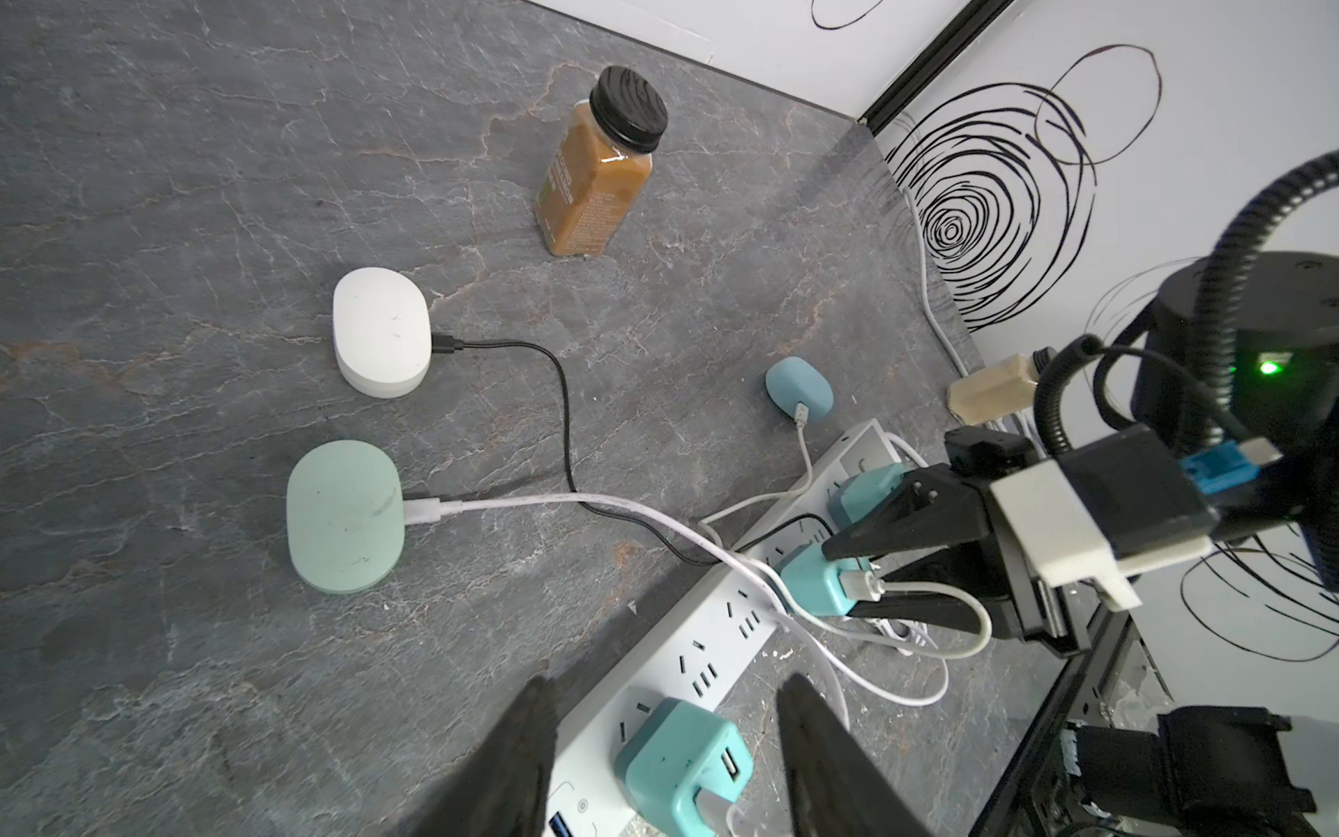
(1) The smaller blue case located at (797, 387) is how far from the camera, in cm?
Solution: 38.7 centimeters.
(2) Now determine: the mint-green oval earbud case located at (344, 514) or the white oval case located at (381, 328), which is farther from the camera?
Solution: The white oval case.
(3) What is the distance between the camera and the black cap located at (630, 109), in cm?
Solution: 25.0 centimeters.
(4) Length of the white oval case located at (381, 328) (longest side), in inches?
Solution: 2.4 inches.
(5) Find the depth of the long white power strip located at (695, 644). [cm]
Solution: 25.2 centimeters.
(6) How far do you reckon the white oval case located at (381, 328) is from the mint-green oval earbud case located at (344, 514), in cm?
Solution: 8.2 centimeters.
